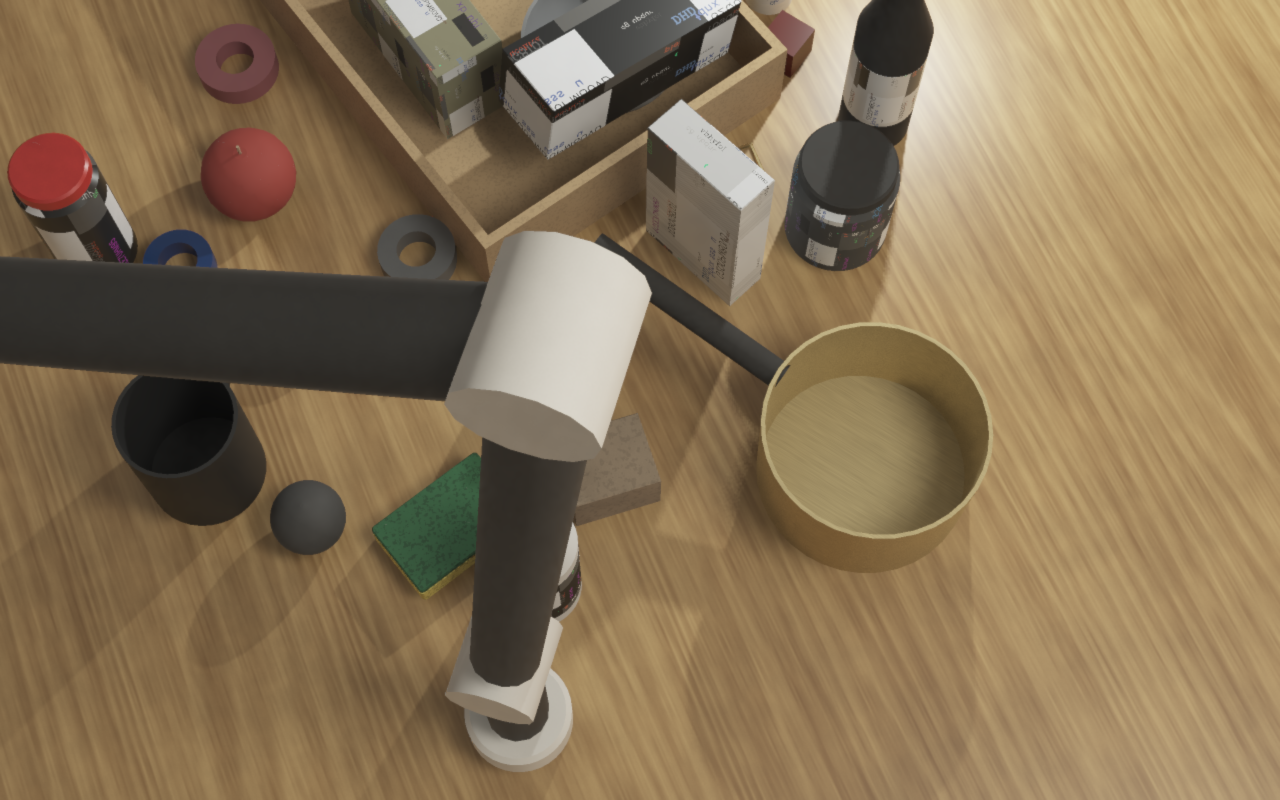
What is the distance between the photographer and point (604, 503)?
4.498 ft

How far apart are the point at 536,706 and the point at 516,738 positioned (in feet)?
0.464

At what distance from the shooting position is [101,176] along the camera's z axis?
4.543 feet

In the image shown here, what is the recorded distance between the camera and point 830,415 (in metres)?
1.432

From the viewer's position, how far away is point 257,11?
5.166ft

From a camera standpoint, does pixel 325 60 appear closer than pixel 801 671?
No

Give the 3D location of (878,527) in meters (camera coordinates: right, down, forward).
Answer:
(0.183, 0.098, 1.398)

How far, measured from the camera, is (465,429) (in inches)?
56.33

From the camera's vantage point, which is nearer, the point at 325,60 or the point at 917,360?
the point at 917,360

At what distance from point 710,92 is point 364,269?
1.034 feet

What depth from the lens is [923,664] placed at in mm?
1362

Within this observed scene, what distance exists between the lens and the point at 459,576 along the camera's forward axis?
1386mm

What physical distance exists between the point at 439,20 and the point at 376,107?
0.283ft

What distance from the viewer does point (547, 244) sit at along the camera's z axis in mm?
651

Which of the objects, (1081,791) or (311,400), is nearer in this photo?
(1081,791)

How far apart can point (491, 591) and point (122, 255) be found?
0.657m

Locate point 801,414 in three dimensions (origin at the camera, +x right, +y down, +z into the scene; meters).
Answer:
(0.127, 0.011, 1.432)

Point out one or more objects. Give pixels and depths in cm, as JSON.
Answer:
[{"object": "jar", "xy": [69, 201], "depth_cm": 135.3}, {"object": "mug", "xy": [185, 441], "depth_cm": 142.2}]
